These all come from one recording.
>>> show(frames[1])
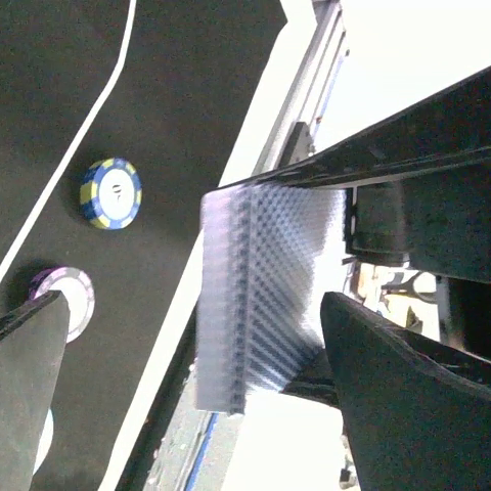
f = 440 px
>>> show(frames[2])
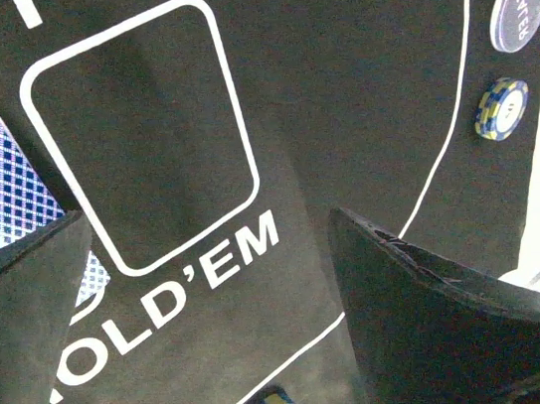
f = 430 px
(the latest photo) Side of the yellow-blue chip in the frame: right.
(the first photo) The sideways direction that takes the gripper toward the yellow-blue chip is left.
